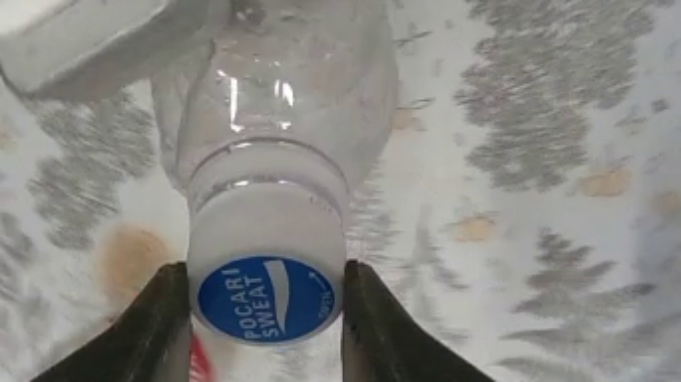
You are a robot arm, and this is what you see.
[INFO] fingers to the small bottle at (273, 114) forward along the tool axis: 30 mm
